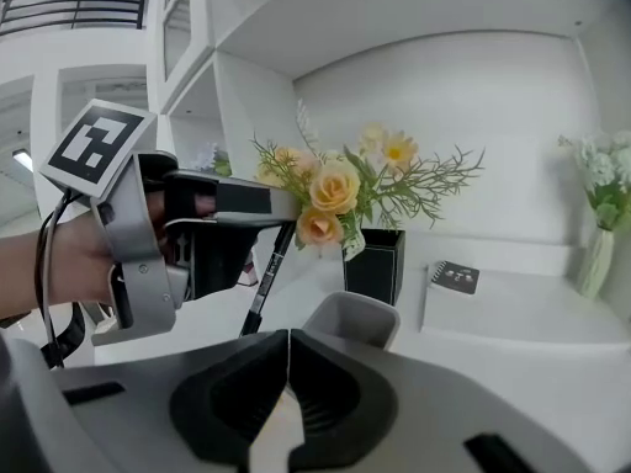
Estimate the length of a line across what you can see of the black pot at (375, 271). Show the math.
True size: about 9.0 cm
Opposite edges: (344, 265), (402, 268)
Size in the image = sqrt((402 - 344)^2 + (268 - 265)^2) = 58 px
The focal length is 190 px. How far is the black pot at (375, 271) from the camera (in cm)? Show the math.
Depth = focal length * true size / size in the image = 190 * 9.0 / 58 = 29.5 cm
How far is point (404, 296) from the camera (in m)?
0.306
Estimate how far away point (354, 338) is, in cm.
21.5
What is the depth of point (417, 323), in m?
0.240
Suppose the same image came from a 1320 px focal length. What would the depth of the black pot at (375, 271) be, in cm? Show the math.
Depth = focal length * true size / size in the image = 1320 * 9.0 / 58 = 204.8 cm
